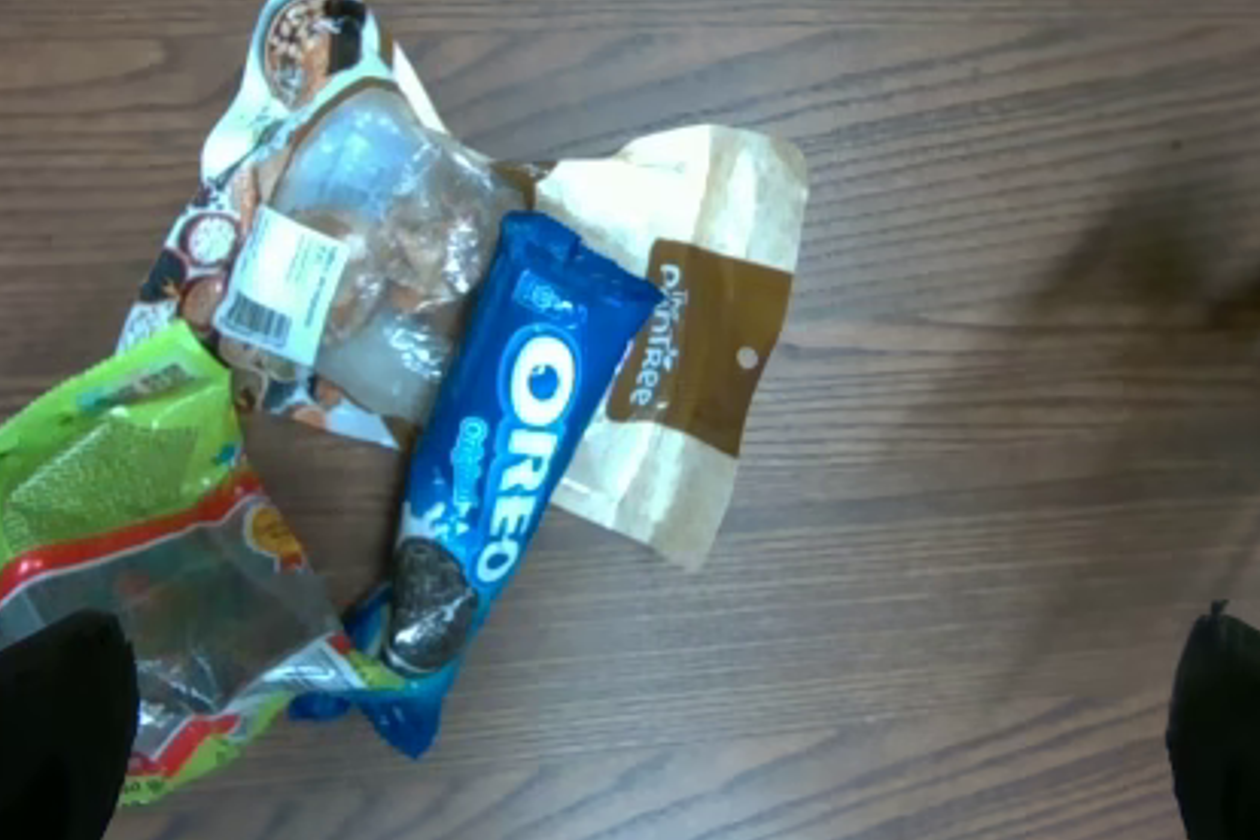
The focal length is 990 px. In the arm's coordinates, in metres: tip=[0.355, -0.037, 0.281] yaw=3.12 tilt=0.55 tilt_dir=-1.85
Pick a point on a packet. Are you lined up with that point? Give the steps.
Packet: at (336, 162)
Going straight down, the gripper lands at: (522, 475)
Offset right in the image ≈ -0.064 m
Offset up in the image ≈ 0.102 m
Image right, in the arm's axes = (cos(yaw), sin(yaw)) = (cos(3.12), sin(3.12)) = (-1.000, 0.022)
Image up, in the arm's axes = (-sin(yaw), cos(yaw)) = (-0.022, -1.000)
Move = offset right * image right + offset up * image up = -0.064 * (-1.000, 0.022) + 0.102 * (-0.022, -1.000) = (0.062, -0.103) m
Goal = tip + move = (0.355, -0.037) + (0.062, -0.103) = (0.417, -0.140) m
Distance to move = sqrt(0.062^2 + (-0.103)^2) = 0.120 m
Lined up (within 0.02 m)? 0.120 >= 0.02, so no
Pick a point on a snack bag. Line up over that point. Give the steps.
Snack bag: at (98, 512)
Going straight down, the gripper lands at: (522, 475)
Offset right in the image ≈ -0.133 m
Offset up in the image ≈ -0.013 m
Image right, in the arm's axes = (cos(yaw), sin(yaw)) = (cos(3.12), sin(3.12)) = (-1.000, 0.022)
Image up, in the arm's axes = (-sin(yaw), cos(yaw)) = (-0.022, -1.000)
Move = offset right * image right + offset up * image up = -0.133 * (-1.000, 0.022) + (-0.013) * (-0.022, -1.000) = (0.133, 0.010) m
Goal = tip + move = (0.355, -0.037) + (0.133, 0.010) = (0.488, -0.027) m
Distance to move = sqrt(0.133^2 + 0.010^2) = 0.133 m
Lined up before moving (within 0.02 m)? 0.133 >= 0.02, so no
